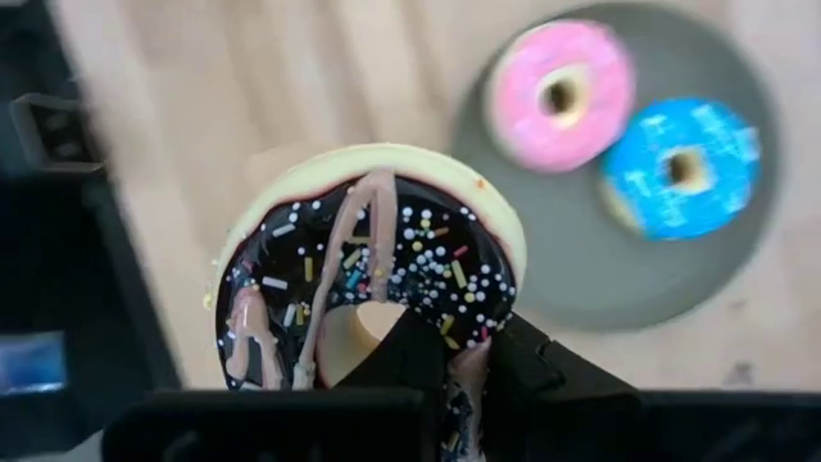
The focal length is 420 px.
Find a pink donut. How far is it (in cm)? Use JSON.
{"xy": [562, 82], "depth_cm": 22.5}
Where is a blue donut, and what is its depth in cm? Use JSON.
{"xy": [680, 172], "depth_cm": 23.5}
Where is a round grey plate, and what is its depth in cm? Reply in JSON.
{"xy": [611, 281], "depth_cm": 26.4}
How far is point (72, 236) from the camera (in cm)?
28.3
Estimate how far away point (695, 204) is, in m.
0.235
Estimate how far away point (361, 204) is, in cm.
7.7
